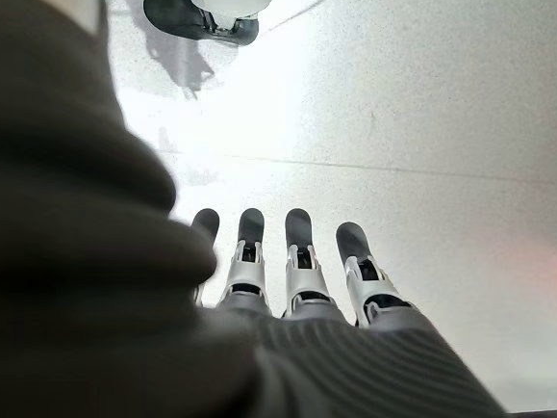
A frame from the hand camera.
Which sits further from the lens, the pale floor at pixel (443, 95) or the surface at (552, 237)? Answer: surface at (552, 237)
